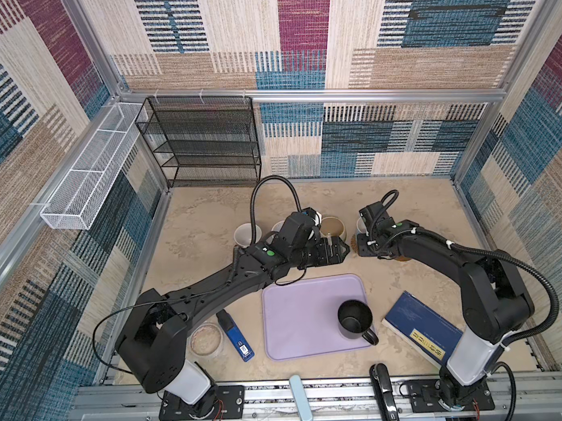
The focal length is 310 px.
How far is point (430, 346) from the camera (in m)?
0.81
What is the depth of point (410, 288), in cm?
94.1
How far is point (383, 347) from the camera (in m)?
0.83
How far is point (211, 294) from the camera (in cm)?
49.3
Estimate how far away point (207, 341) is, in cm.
84.4
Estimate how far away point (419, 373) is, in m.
0.79
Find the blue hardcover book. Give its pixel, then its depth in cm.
(414, 322), 85.9 cm
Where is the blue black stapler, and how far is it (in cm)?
(243, 343), 79.9 cm
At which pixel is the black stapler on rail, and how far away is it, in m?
(378, 372), 0.743 m
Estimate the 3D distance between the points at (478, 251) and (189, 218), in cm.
93.0
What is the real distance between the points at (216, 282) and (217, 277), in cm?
1.2
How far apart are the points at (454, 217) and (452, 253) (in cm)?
63.1
